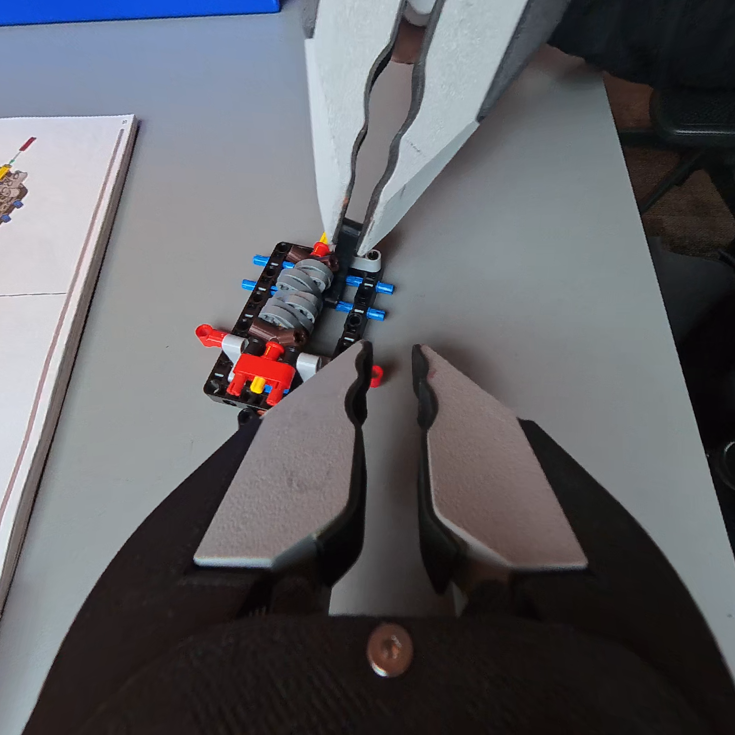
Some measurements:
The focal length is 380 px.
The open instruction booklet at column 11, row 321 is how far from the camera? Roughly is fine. Close to 0.19 m.
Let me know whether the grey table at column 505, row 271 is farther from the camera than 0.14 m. yes
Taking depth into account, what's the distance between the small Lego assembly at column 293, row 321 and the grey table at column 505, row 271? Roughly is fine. Roughly 0.11 m in a straight line.
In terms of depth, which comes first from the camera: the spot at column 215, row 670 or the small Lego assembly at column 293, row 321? The spot at column 215, row 670 is nearer the lens.
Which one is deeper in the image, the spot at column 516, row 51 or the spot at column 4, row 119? The spot at column 4, row 119, it's more distant.
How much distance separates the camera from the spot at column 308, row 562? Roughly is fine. The depth is 0.07 m.
